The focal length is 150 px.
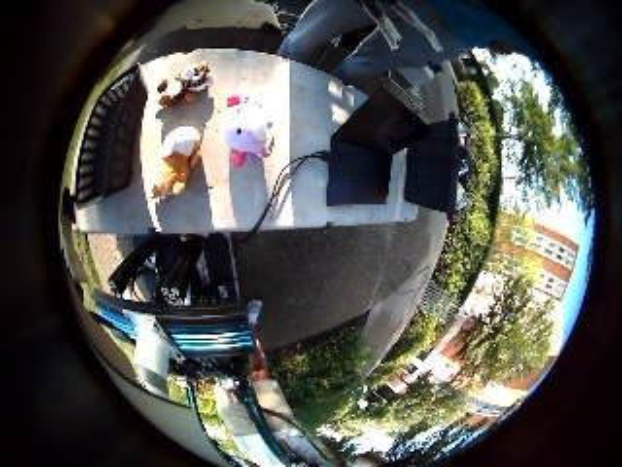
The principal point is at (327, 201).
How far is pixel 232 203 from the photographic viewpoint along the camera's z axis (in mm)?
375

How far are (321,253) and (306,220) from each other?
29.39 inches

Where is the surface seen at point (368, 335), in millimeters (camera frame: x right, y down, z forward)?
(819, 2250, 2163)

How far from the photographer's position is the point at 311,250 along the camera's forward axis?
114.1cm

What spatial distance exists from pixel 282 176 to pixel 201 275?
0.566 meters

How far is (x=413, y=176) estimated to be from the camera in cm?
69.9

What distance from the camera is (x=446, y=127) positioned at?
482mm

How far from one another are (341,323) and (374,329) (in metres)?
1.204

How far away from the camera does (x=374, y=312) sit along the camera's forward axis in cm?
195.0

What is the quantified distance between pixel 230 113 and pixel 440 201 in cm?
83.7

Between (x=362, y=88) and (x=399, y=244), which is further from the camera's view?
(x=399, y=244)

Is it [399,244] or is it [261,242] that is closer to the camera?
[261,242]

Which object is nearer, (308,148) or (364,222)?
(308,148)

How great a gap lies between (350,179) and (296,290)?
40.91 inches

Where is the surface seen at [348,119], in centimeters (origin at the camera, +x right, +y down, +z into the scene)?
(7.2, -28.2, 38.3)

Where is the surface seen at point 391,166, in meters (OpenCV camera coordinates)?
(0.339, -0.244, 0.676)

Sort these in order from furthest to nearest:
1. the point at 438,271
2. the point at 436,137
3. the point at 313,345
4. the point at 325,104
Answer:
1. the point at 438,271
2. the point at 313,345
3. the point at 436,137
4. the point at 325,104

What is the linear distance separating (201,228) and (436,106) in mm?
2658

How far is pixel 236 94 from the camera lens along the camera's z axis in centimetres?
29.8

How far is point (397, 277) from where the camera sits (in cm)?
201.1

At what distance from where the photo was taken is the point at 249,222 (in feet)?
1.363

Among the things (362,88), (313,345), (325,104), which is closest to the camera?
(325,104)

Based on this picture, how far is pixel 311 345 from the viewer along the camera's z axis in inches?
56.71
